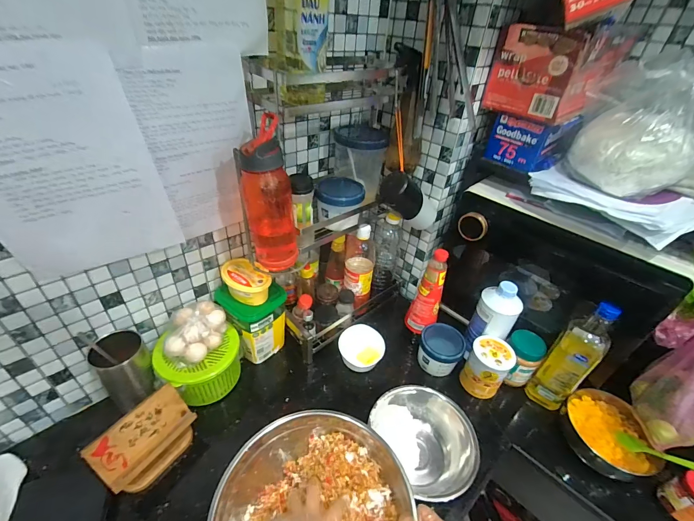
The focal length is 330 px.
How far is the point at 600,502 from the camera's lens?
63.2 cm

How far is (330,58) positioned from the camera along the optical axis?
2.145 ft

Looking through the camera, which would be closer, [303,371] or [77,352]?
[77,352]

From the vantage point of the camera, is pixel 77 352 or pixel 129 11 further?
pixel 77 352

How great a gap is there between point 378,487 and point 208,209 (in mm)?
548

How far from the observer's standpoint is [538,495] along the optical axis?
68.7 centimetres

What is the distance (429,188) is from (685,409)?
0.609 m

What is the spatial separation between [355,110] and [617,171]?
53.4 cm

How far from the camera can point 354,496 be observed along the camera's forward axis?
1.625 ft

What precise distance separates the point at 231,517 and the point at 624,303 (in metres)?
0.789

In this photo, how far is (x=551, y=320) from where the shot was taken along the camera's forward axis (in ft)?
2.783

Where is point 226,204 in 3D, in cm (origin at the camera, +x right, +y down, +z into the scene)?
(-22.7, -10.5, 61.6)

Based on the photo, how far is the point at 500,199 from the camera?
0.717 m

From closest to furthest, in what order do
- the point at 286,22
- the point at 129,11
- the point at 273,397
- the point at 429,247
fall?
1. the point at 129,11
2. the point at 286,22
3. the point at 273,397
4. the point at 429,247

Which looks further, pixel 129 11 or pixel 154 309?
pixel 154 309

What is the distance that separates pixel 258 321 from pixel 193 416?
0.666 ft

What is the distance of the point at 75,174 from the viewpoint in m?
0.442

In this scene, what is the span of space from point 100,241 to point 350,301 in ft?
1.594

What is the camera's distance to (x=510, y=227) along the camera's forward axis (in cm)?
81.2

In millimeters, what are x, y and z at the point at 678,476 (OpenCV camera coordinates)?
(579, 376, 572)

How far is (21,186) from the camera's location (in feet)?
1.374

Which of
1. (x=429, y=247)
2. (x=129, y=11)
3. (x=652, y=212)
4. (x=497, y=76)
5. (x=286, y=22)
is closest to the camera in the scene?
(x=129, y=11)

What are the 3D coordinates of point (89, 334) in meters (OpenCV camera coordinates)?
(-0.464, 0.133, 0.592)
